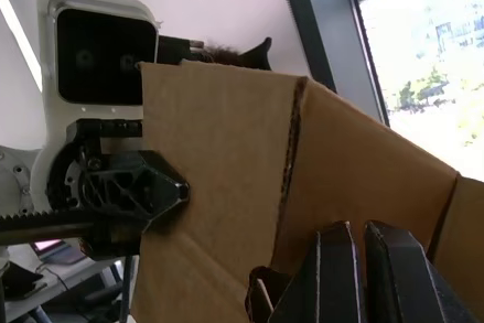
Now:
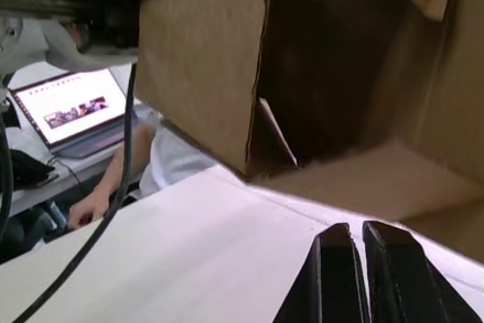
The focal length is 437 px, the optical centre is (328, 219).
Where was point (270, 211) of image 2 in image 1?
out of view
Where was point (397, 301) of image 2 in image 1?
on the gripper
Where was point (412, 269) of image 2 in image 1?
on the gripper
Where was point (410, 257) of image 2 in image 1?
on the gripper
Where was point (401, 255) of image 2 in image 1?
on the gripper
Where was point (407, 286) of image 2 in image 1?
on the gripper
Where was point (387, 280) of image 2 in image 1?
on the gripper
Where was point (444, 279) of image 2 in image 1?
on the gripper
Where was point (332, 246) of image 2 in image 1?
on the gripper
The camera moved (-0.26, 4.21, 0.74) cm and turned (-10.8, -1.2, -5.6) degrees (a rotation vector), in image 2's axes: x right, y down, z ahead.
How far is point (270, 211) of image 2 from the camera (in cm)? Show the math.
Same point in image 1: out of view, so can't triangulate
Estimated depth: about 54.2 cm
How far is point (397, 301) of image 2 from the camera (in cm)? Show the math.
Same point in image 1: it moves with the camera, so can't triangulate
Estimated depth: about 6.8 cm
